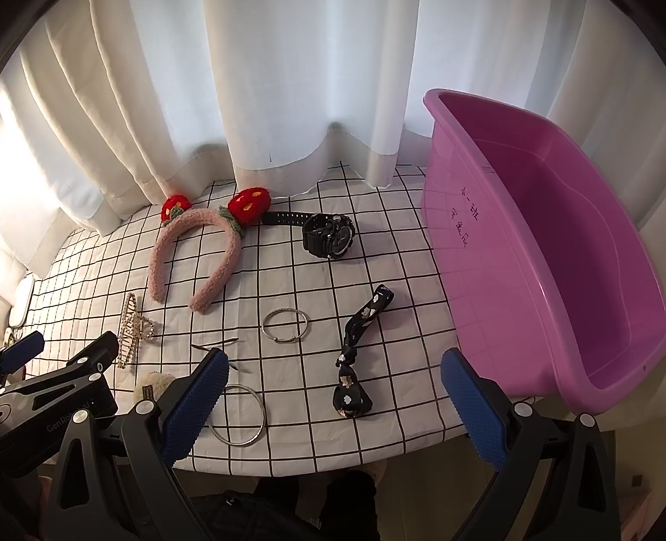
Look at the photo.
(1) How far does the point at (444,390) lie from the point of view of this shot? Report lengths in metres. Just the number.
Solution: 0.261
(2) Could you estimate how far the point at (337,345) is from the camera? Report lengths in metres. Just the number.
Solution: 0.293
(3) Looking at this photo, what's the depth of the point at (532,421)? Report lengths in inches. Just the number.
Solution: 2.1
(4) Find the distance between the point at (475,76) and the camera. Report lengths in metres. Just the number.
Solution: 0.270
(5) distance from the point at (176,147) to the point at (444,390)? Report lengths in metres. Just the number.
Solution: 0.503
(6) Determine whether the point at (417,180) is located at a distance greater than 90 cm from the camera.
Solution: No.
